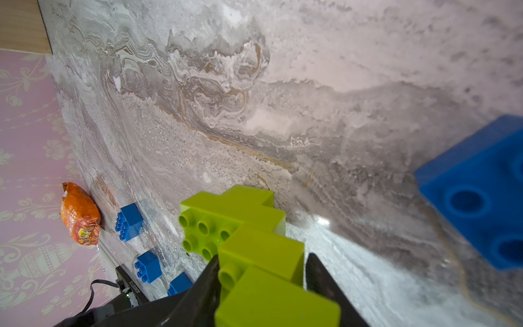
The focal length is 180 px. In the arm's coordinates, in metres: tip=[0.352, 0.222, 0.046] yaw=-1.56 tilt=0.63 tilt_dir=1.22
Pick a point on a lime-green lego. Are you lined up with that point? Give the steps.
Lime-green lego: pixel (255, 247)
Spot straight below the gripper: (293, 228)
Error right in the image ~ 0.001 m
Error up in the image ~ 0.017 m (measured parallel to the ground, though from here the point appears below the landing spot)
Image right, in the arm's axes = (cos(yaw), sin(yaw)) = (cos(-1.56), sin(-1.56)) = (0.011, -1.000)
Image up, in the arm's axes = (-sin(yaw), cos(yaw)) = (1.000, 0.011)
Move = error right * image right + error up * image up = 0.001 * (0.011, -1.000) + 0.017 * (1.000, 0.011) = (0.017, -0.001) m
New position = tip + move = (0.352, 0.222) + (0.017, -0.001) = (0.369, 0.221) m
Distance to move = sqrt(0.017**2 + (-0.001)**2) = 0.017 m
Lined up (within 0.02 m)? 0.017 < 0.02, so yes
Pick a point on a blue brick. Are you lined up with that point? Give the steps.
Blue brick: pixel (180, 284)
Spot straight below the gripper: (293, 228)
Error right in the image ~ -0.147 m
Error up in the image ~ -0.128 m
Image right, in the arm's axes = (cos(yaw), sin(yaw)) = (cos(-1.56), sin(-1.56)) = (0.011, -1.000)
Image up, in the arm's axes = (-sin(yaw), cos(yaw)) = (1.000, 0.011)
Move = error right * image right + error up * image up = -0.147 * (0.011, -1.000) + (-0.128) * (1.000, 0.011) = (-0.130, 0.146) m
New position = tip + move = (0.352, 0.222) + (-0.130, 0.146) = (0.222, 0.368) m
Distance to move = sqrt((-0.130)**2 + 0.146**2) = 0.195 m
Lined up (within 0.02 m)? 0.195 >= 0.02, so no
